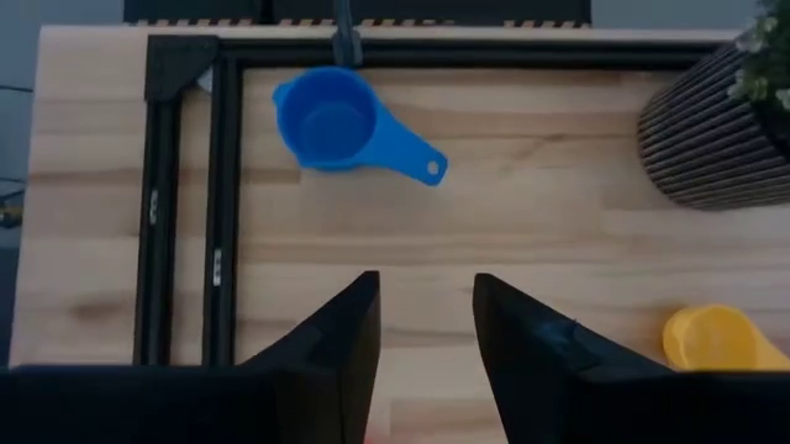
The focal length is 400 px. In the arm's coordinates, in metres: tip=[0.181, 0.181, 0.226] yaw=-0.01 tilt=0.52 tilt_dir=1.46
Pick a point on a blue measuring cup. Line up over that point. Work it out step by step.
Blue measuring cup: at (341, 131)
Going straight down, the gripper lands at: (395, 294)
Error right in the image ≈ -0.049 m
Error up in the image ≈ 0.143 m
Image right, in the arm's axes = (cos(yaw), sin(yaw)) = (cos(-0.01), sin(-0.01)) = (1.000, -0.010)
Image up, in the arm's axes = (-sin(yaw), cos(yaw)) = (0.010, 1.000)
Move = error right × image right + error up × image up = -0.049 × (1.000, -0.010) + 0.143 × (0.010, 1.000) = (-0.048, 0.143) m
Goal = tip + move = (0.181, 0.181) + (-0.048, 0.143) = (0.133, 0.324) m
Distance to move = √((-0.048)² + 0.143²) = 0.151 m
Lined up to begin with (within 0.02 m)? 0.151 ≥ 0.02, so no
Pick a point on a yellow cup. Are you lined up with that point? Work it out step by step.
Yellow cup: at (714, 341)
Going straight down, the gripper lands at: (395, 294)
Error right in the image ≈ 0.268 m
Error up in the image ≈ -0.040 m
Image right, in the arm's axes = (cos(yaw), sin(yaw)) = (cos(-0.01), sin(-0.01)) = (1.000, -0.010)
Image up, in the arm's axes = (-sin(yaw), cos(yaw)) = (0.010, 1.000)
Move = error right × image right + error up × image up = 0.268 × (1.000, -0.010) + (-0.040) × (0.010, 1.000) = (0.268, -0.043) m
Goal = tip + move = (0.181, 0.181) + (0.268, -0.043) = (0.449, 0.138) m
Distance to move = √(0.268² + (-0.043)²) = 0.271 m
Lined up (within 0.02 m)? 0.271 ≥ 0.02, so no
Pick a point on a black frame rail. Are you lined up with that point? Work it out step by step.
Black frame rail: at (182, 54)
Going straight down, the gripper lands at: (395, 294)
Error right in the image ≈ -0.186 m
Error up in the image ≈ 0.203 m
Image right, in the arm's axes = (cos(yaw), sin(yaw)) = (cos(-0.01), sin(-0.01)) = (1.000, -0.010)
Image up, in the arm's axes = (-sin(yaw), cos(yaw)) = (0.010, 1.000)
Move = error right × image right + error up × image up = -0.186 × (1.000, -0.010) + 0.203 × (0.010, 1.000) = (-0.184, 0.205) m
Goal = tip + move = (0.181, 0.181) + (-0.184, 0.205) = (-0.003, 0.386) m
Distance to move = √((-0.184)² + 0.205²) = 0.275 m
Lined up (within 0.02 m)? 0.275 ≥ 0.02, so no
